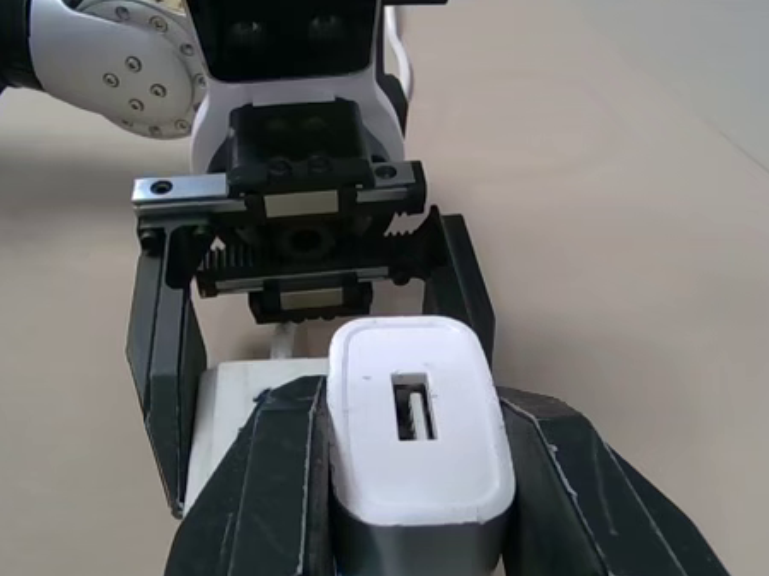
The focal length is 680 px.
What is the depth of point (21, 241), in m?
0.259
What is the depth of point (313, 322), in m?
0.210
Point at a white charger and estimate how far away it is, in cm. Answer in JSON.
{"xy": [421, 453], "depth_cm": 8.2}
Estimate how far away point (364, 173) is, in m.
0.157
